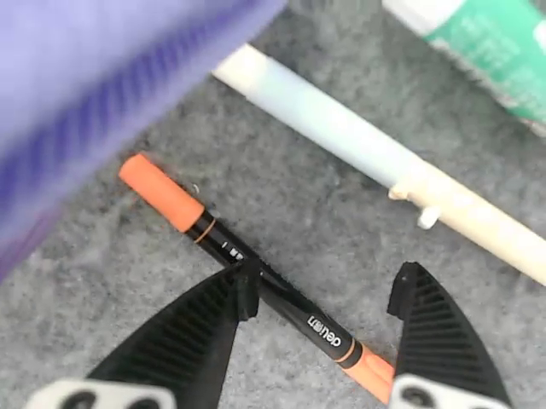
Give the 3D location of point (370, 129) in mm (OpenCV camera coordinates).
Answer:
(30, -21, 114)

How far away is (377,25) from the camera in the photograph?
0.343 ft

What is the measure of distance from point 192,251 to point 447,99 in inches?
3.68

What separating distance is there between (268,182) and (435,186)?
51 mm

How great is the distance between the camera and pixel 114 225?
5.14 inches

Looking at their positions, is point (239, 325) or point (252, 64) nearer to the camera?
point (252, 64)

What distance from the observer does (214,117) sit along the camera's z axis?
11.5cm

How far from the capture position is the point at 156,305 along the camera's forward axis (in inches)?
5.63

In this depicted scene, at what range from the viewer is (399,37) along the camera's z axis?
10.6 cm

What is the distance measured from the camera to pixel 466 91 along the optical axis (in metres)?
0.112

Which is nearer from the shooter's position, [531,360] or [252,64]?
[252,64]

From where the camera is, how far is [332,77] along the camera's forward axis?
110 millimetres

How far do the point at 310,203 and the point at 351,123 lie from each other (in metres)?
0.028

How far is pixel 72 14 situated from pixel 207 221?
69 mm

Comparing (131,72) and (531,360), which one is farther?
(531,360)

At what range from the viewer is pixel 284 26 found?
106 millimetres

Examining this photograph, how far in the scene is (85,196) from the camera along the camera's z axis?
0.127 meters

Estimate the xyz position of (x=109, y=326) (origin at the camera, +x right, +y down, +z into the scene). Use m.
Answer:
(-0.060, 0.047, 0.147)

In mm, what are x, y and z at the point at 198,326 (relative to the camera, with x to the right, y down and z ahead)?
(-18, 32, 97)

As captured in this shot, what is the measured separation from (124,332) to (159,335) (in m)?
0.065

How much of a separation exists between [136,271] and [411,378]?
97 millimetres
